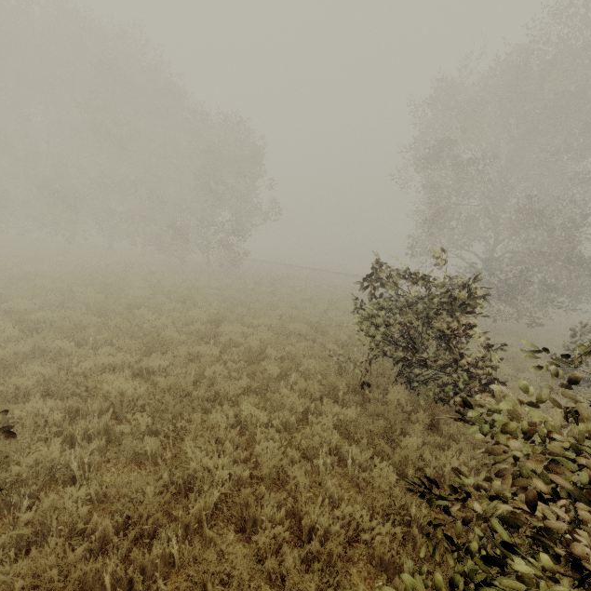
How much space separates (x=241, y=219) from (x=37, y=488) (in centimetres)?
2224

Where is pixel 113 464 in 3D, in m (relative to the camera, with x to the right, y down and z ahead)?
(-2.59, 2.40, 4.22)

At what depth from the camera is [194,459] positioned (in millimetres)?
3824

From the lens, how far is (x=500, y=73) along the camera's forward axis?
57.1 feet

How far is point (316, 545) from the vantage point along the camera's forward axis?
310 cm

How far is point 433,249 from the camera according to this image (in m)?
6.34

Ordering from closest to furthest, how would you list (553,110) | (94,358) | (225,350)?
(94,358)
(225,350)
(553,110)

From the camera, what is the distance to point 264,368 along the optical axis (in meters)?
7.82

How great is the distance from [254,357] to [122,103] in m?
22.2

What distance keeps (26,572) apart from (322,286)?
2286 cm

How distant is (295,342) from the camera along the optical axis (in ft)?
32.2

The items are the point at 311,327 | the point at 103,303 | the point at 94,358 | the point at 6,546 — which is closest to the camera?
the point at 6,546

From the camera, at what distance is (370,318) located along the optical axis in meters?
6.28

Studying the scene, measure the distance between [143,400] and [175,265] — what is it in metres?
21.6

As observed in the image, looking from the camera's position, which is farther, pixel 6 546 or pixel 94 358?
pixel 94 358

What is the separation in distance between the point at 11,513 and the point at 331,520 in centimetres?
347

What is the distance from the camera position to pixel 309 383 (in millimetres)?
6460

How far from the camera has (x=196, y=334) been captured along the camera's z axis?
8.81m

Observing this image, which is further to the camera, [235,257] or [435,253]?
[235,257]

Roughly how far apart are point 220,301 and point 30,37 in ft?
74.9

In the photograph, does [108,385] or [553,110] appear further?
[553,110]

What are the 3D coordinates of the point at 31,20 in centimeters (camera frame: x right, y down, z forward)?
(-1765, -1838, 1982)

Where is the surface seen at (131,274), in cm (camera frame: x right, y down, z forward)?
(-907, -118, 1647)
